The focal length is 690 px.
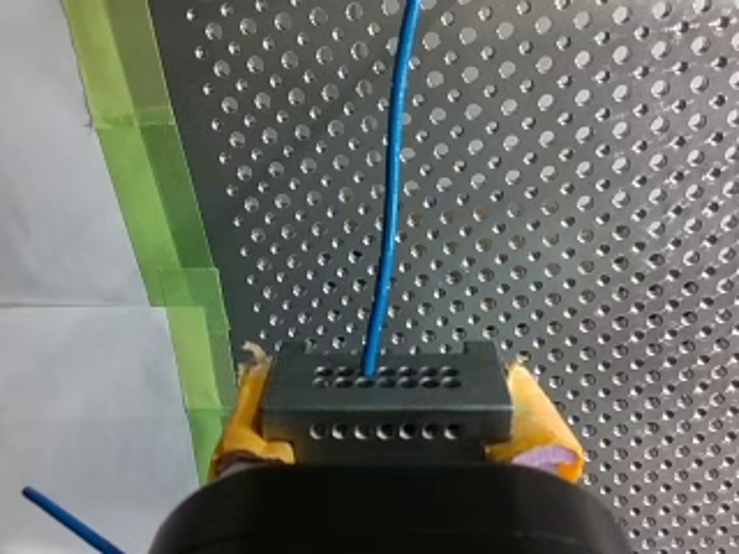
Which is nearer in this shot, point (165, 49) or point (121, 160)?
point (165, 49)

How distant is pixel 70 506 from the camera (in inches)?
22.22

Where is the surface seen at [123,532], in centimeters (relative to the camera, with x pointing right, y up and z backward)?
(-19.9, -20.7, -56.2)

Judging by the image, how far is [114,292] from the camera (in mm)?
468

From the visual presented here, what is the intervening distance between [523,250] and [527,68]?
0.11 metres

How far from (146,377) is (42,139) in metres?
0.17

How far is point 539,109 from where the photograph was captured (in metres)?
0.39

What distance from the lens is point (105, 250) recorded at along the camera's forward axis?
1.499 feet

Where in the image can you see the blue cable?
(393, 208)

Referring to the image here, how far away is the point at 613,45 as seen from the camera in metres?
0.38

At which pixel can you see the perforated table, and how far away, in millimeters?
[633, 229], 412 millimeters

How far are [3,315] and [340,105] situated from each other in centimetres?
28.3

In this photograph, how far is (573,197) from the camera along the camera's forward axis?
0.41 meters

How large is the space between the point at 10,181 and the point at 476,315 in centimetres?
30.9

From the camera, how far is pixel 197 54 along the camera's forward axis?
0.40 meters

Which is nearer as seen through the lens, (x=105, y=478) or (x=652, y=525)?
(x=652, y=525)

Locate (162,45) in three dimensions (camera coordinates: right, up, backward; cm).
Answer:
(-11.7, 13.2, -40.1)

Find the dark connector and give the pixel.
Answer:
(386, 391)

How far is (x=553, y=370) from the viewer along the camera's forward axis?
1.490 feet

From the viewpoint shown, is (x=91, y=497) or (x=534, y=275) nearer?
(x=534, y=275)
